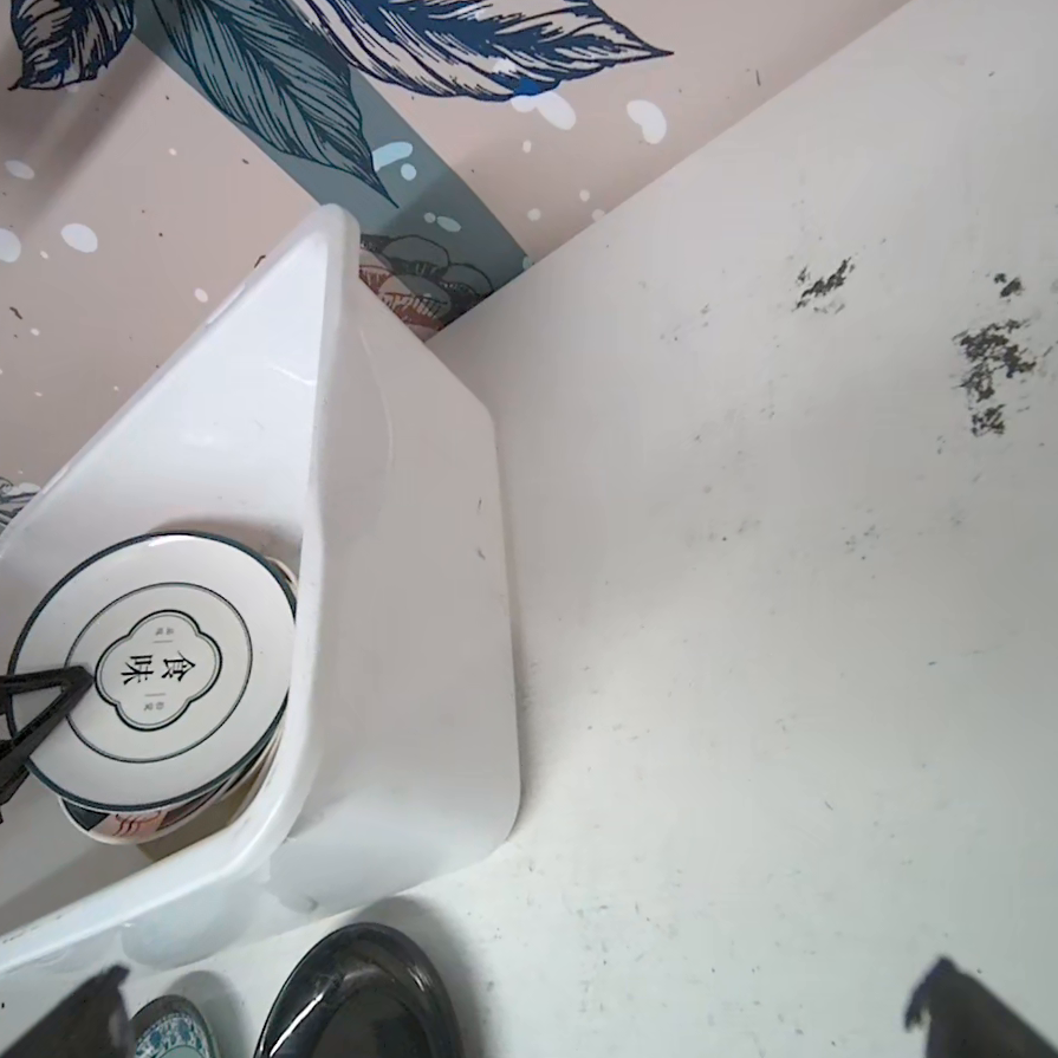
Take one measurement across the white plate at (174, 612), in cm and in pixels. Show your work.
Real size ≈ 17.0 cm
Edge pixels: (133, 539), (185, 799)
Apparent size = √((185 − 133)² + (799 − 539)²) = 265 px
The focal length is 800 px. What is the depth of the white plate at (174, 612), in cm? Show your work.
Distance = focal length × real size ÷ apparent size = 800 × 17.0 ÷ 265 = 51.3 cm
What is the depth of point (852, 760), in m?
0.283
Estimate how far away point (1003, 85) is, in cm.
34.7
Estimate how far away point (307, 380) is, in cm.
47.6
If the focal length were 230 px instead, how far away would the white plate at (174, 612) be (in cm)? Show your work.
Distance = focal length × real size ÷ apparent size = 230 × 17.0 ÷ 265 = 14.8 cm
